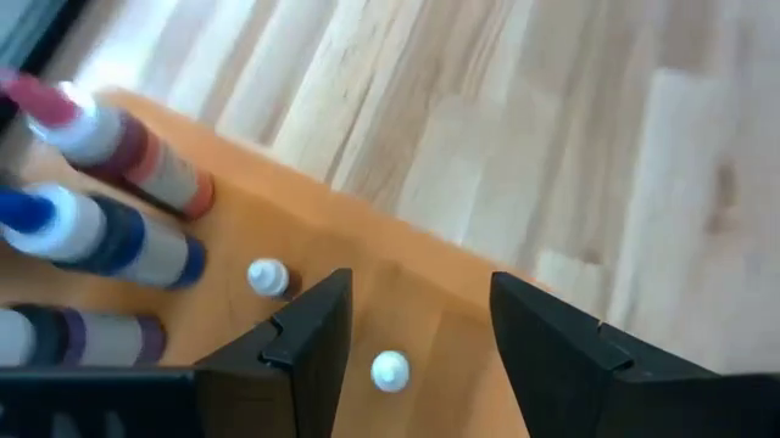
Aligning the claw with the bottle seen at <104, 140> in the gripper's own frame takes 5.2 inches left and 1.2 inches up.
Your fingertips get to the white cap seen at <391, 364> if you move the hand 0.4 inches left, 2.5 inches down and 1.9 inches forward.
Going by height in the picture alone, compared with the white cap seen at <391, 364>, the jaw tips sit higher.
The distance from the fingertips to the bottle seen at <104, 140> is 6.0 inches.
